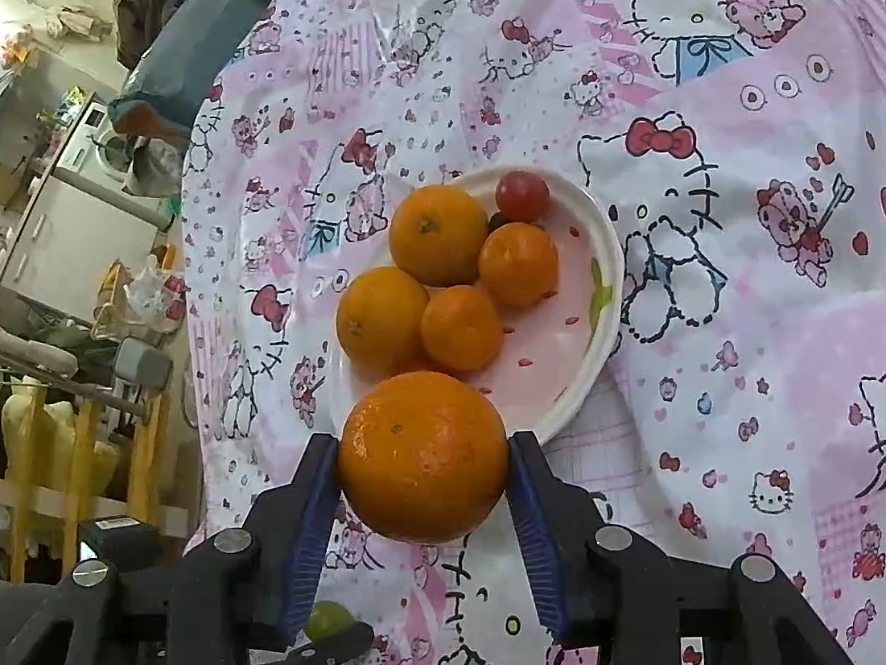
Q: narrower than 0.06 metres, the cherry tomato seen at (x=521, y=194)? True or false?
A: true
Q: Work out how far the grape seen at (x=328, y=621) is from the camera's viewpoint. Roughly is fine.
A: about 0.25 metres
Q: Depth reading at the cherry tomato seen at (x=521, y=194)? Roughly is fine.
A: about 0.26 metres
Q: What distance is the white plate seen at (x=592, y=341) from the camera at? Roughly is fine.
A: about 0.22 metres
